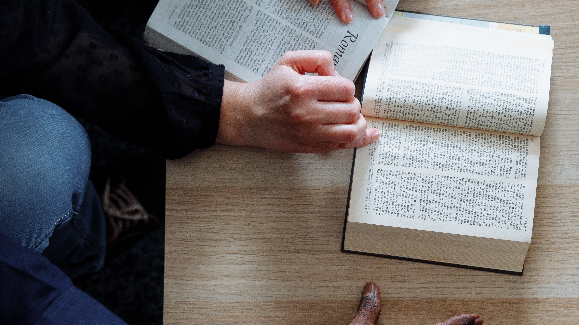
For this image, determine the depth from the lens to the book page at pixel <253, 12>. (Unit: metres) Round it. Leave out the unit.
0.76
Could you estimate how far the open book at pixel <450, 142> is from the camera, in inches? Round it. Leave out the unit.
29
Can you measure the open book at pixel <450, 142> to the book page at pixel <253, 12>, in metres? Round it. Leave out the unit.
0.23
